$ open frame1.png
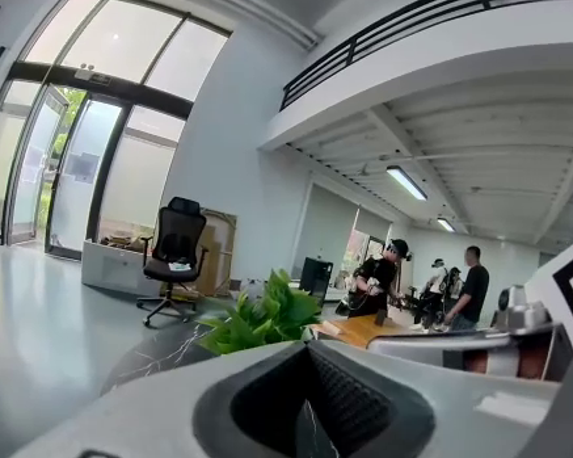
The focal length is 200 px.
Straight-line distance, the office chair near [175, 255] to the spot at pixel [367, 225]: four hundred forty-four centimetres.
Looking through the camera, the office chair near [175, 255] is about two hundred eight centimetres away.
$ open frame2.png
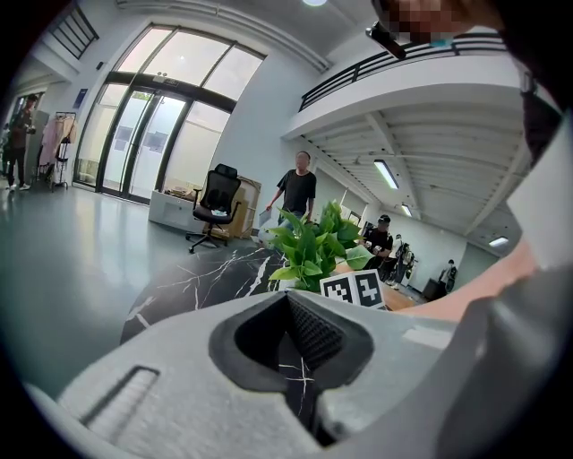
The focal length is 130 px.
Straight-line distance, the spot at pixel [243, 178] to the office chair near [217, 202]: ninety-four centimetres.
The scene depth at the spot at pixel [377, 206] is five hundred two centimetres.
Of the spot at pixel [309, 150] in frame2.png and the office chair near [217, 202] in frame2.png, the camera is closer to the office chair near [217, 202] in frame2.png.
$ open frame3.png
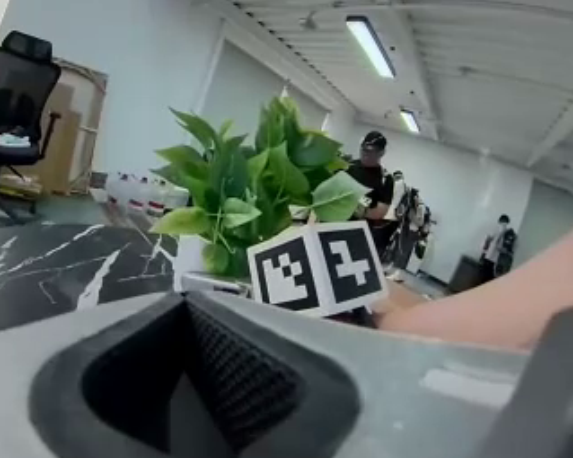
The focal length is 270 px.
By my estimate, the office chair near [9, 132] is ninety-seven centimetres from the camera.
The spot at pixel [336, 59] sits three hundred seventy-two centimetres from the camera.
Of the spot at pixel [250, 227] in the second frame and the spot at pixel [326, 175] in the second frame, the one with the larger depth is the spot at pixel [326, 175] in the second frame.
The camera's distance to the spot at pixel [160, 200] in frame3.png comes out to three hundred seven centimetres.
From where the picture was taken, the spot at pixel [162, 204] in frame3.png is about three hundred twelve centimetres away.
